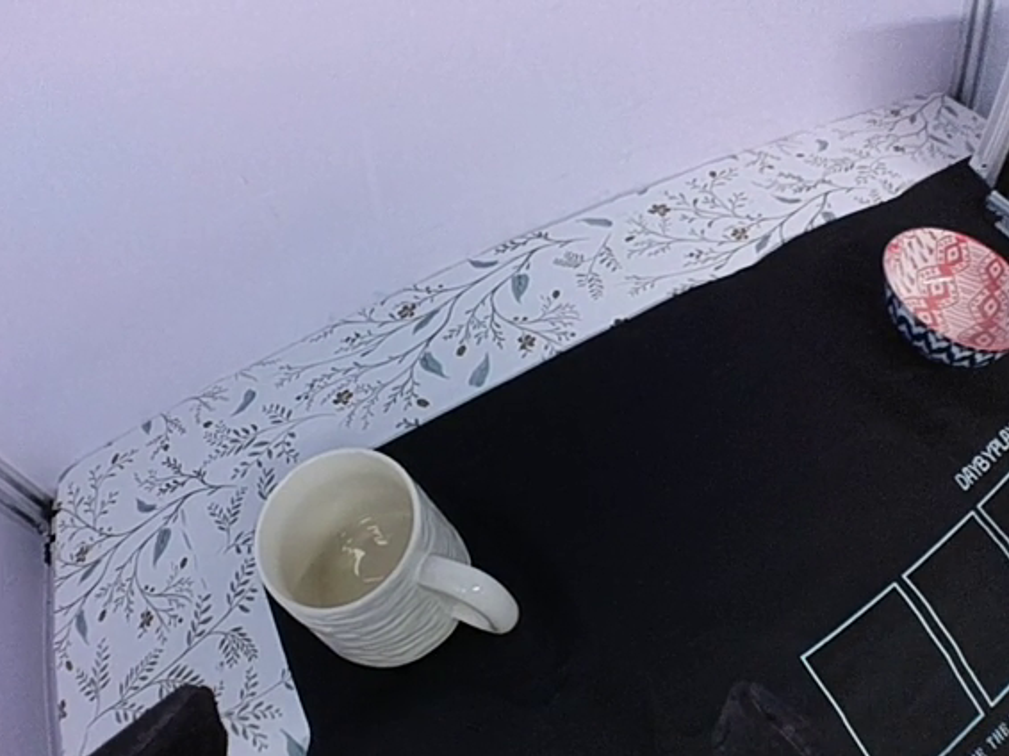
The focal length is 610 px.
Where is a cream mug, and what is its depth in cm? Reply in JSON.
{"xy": [364, 562], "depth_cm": 34.2}
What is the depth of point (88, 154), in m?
0.321
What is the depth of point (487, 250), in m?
0.509
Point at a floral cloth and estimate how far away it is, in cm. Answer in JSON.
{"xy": [159, 598], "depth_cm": 38.5}
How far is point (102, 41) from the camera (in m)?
0.275
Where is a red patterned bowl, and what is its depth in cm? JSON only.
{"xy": [959, 304], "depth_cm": 34.5}
